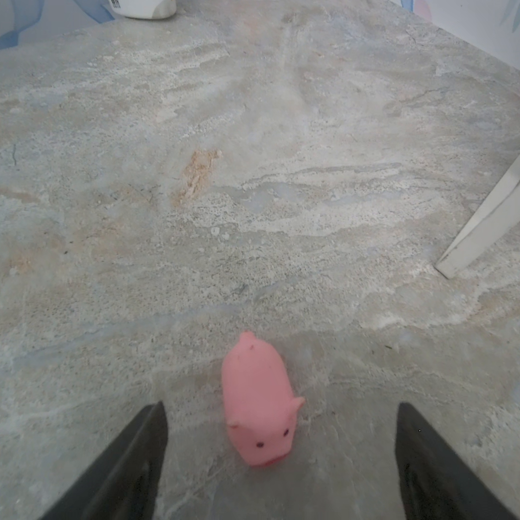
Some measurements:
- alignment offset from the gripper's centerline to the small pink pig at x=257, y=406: left by 0.01 meters / down by 0.03 meters
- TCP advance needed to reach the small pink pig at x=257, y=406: 0.03 meters
